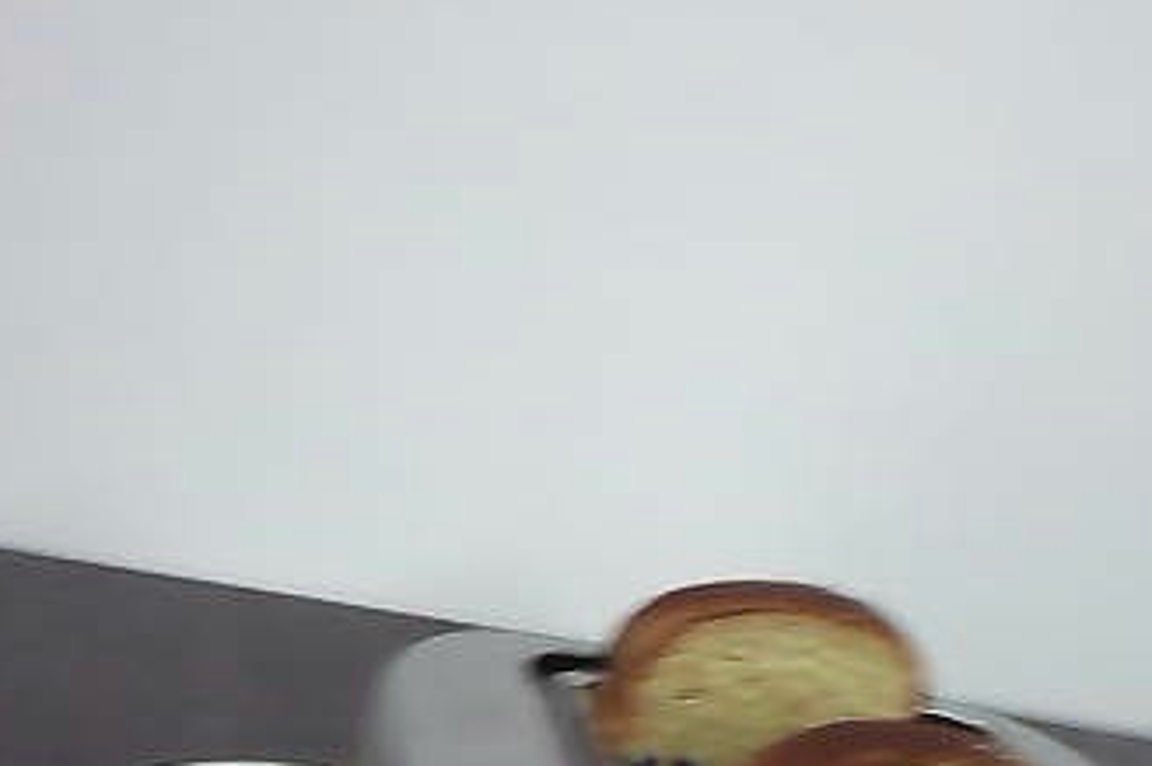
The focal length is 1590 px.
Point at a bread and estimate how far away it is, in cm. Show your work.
Pixel: (726, 666)
Opposite edges: (593, 730), (880, 617)
Span in pixels = sqrt((880 - 593)**2 + (730 - 617)**2) = 308 px
Real span ~ 9.1 cm
Depth = focal length * real span / span in pixels = 1590 * 9.1 / 308 = 47.0 cm
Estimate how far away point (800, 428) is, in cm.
90.5
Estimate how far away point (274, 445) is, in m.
0.82
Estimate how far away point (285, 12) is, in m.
0.73
